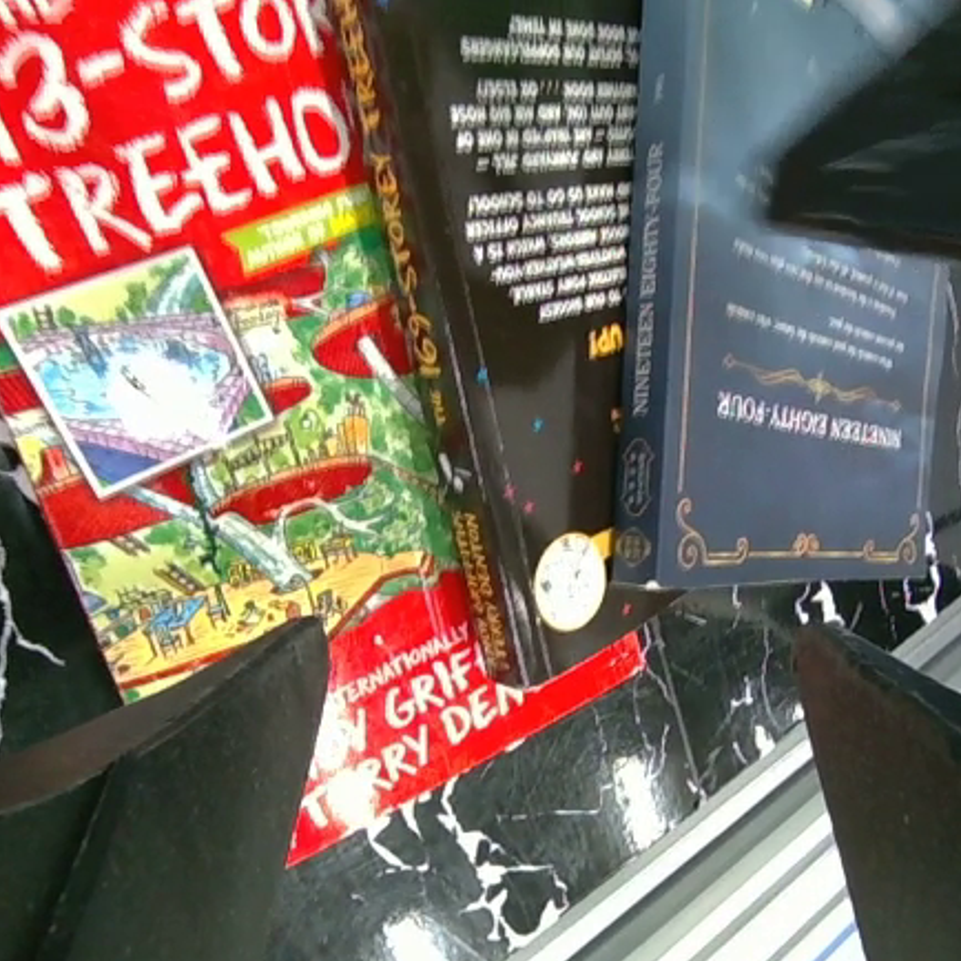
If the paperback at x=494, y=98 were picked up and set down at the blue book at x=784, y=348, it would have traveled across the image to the right.
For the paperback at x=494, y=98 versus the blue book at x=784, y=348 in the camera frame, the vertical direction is up.
